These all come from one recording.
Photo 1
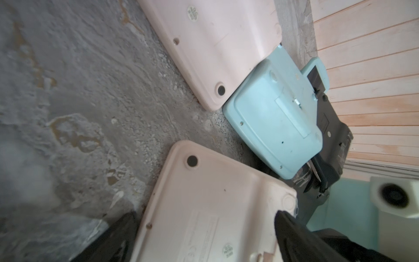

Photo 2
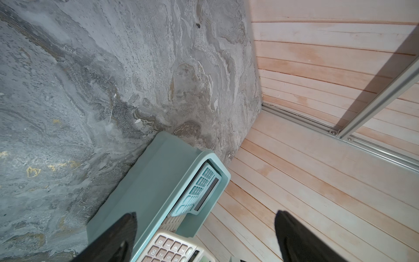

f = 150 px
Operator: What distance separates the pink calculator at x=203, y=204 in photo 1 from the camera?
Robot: 0.106 m
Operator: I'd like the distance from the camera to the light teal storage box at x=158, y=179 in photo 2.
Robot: 0.264 m
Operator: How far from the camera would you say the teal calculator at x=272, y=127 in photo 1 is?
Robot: 0.149 m
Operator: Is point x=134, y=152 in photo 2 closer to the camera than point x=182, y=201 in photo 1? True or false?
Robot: false
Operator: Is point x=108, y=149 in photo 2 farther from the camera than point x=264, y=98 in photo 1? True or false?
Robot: true
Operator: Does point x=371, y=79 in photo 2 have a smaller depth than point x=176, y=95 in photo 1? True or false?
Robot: false
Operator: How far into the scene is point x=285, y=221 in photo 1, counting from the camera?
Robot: 0.084 m
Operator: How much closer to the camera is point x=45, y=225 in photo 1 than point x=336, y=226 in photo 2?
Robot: 0.541 m
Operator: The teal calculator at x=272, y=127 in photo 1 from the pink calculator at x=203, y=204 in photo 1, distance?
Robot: 0.098 m
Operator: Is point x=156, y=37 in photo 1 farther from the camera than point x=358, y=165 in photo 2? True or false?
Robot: false
